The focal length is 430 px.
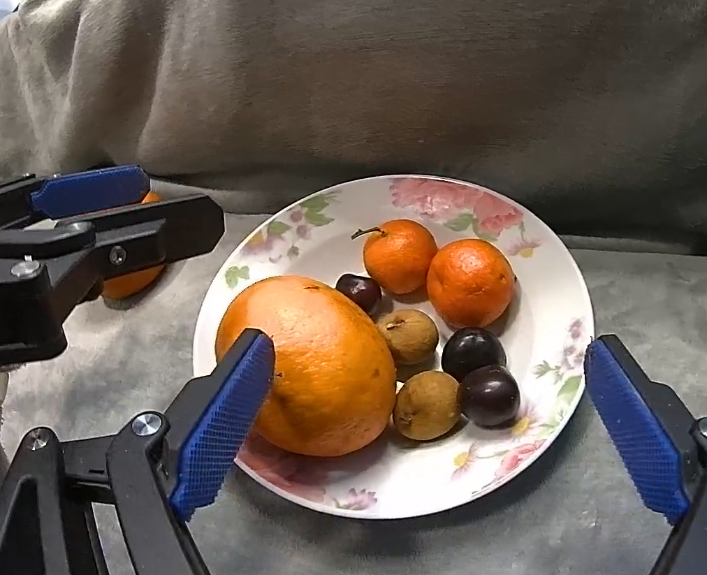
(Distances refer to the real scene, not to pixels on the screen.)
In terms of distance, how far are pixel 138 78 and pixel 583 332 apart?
302 mm

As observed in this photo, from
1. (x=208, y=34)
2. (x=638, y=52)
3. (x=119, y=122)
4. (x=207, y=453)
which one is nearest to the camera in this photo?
(x=207, y=453)

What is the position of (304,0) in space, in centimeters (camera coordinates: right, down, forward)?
(-2.7, -12.9, 16.5)

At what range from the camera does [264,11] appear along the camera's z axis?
0.17 metres

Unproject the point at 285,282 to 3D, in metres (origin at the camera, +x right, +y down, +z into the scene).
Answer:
(-0.024, -0.001, 0.152)

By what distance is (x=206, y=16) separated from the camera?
0.18 metres

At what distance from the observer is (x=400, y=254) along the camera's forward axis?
0.656 ft

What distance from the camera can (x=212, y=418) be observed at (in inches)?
3.37

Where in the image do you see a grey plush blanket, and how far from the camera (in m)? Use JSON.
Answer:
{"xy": [703, 339], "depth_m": 0.162}

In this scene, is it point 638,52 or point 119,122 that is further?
point 119,122

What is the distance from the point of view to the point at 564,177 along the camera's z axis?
0.20m

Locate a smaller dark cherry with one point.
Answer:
(360,291)

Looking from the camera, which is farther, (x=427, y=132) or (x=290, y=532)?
(x=427, y=132)

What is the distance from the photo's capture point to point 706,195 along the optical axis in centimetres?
16.8

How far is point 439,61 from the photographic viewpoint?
0.563 feet

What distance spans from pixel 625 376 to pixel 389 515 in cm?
8.8

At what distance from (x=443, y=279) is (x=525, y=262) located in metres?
0.04

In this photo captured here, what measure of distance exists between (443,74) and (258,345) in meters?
0.14

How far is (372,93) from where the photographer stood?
0.643ft
